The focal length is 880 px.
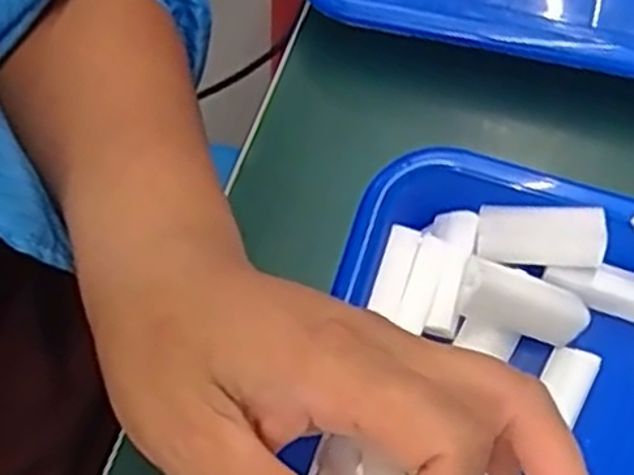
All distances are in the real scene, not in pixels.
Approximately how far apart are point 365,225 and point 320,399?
12.4 cm

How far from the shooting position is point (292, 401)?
0.209 metres

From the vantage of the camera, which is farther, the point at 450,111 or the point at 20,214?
the point at 450,111

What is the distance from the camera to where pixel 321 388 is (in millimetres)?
206

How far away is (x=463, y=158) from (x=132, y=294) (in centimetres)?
13.3

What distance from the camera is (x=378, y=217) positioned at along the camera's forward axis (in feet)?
1.045

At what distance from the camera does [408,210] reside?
0.318 metres

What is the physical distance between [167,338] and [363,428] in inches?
2.17

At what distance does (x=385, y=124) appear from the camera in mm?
364

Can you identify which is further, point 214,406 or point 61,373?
point 61,373

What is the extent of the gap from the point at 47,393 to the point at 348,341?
0.155m

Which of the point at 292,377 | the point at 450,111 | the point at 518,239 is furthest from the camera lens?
the point at 450,111

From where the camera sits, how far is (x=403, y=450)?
7.82 inches

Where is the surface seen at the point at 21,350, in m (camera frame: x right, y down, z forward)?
(-0.100, 0.039, 0.310)

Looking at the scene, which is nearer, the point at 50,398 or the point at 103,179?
the point at 103,179

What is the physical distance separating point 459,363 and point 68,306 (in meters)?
0.156

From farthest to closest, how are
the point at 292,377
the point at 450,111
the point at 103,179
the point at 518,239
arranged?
the point at 450,111 > the point at 518,239 > the point at 103,179 > the point at 292,377

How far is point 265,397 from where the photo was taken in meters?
0.212

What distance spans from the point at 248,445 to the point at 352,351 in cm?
3.5

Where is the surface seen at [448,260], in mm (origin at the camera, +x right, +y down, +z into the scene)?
(47, 8, 314)

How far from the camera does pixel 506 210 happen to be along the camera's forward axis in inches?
12.27

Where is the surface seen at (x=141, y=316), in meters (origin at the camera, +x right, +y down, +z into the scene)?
(-0.045, 0.021, 0.232)

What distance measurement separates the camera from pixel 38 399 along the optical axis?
0.320m
